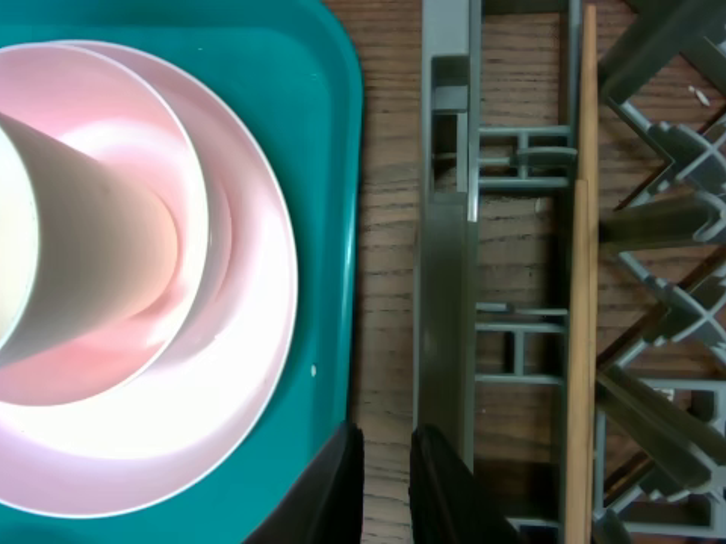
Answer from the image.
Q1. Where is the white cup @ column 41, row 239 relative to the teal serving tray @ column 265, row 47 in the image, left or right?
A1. left

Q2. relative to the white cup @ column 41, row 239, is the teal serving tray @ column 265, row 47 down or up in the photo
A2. up

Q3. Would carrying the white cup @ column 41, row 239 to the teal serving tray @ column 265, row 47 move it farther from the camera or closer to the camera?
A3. farther

